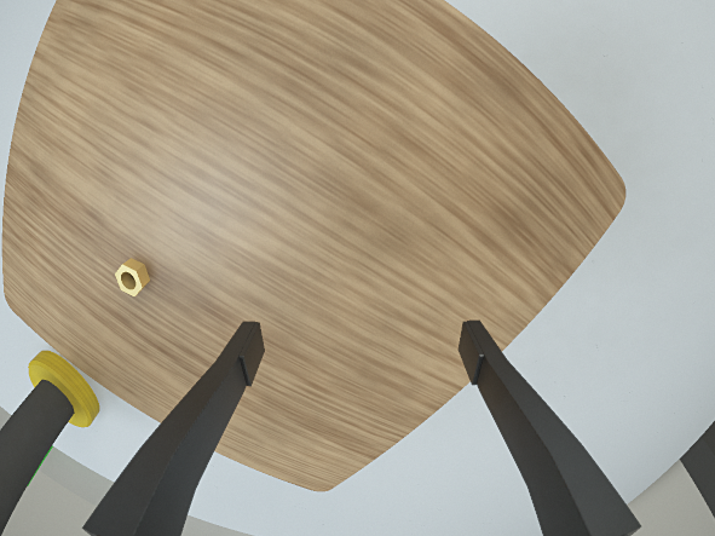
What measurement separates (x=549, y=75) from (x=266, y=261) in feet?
0.598

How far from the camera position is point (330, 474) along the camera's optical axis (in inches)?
10.43

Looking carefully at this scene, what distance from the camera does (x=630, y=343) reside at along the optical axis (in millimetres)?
205

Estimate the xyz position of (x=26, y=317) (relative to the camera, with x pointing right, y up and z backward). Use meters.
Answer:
(-0.314, -0.047, -0.201)

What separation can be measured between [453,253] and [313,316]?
0.086 metres

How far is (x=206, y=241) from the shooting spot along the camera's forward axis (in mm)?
171

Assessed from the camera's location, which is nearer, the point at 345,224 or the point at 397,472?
the point at 345,224

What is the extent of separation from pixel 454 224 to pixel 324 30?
4.57 inches

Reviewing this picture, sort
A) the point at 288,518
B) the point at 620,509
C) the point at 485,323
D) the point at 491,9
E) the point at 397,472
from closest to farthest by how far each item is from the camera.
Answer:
the point at 620,509
the point at 491,9
the point at 485,323
the point at 397,472
the point at 288,518

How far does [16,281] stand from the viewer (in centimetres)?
18.4

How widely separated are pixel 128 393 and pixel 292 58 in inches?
11.24

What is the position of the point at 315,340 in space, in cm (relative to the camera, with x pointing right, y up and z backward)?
(-2.6, -4.4, -19.7)

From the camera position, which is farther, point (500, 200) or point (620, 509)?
point (500, 200)

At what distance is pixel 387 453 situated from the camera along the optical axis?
0.819ft

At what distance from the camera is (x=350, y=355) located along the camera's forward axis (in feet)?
0.663

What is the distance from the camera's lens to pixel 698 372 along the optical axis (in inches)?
9.18

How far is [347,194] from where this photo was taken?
0.526 feet
